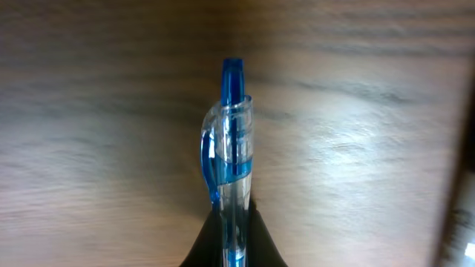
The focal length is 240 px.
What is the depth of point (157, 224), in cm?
10.0
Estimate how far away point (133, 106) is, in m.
0.07
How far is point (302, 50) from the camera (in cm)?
6.2
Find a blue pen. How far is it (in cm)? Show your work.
Position in the image: (228, 123)
Edge pixels: (201, 161), (251, 163)
Span in pixels = sqrt((251 - 201)^2 + (163 - 161)^2) = 50 px
Physical span: about 1.6 cm
Depth = focal length * physical span / span in pixels = 240 * 1.6 / 50 = 7.7 cm
